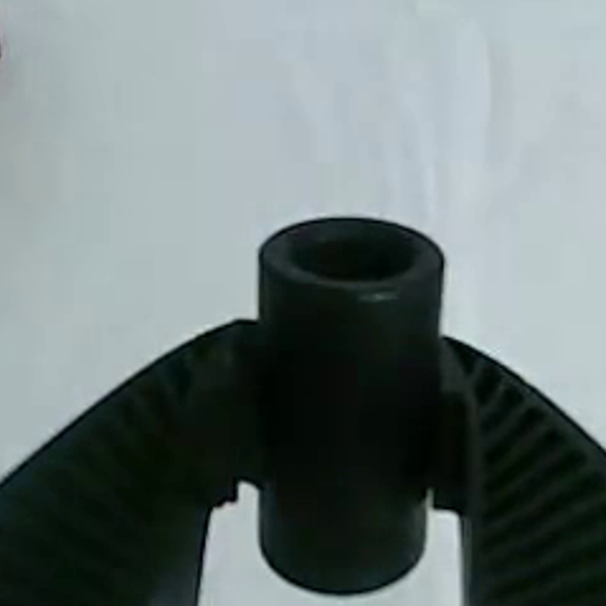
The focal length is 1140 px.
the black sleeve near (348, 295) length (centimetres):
4.2
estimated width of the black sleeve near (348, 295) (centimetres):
1.9
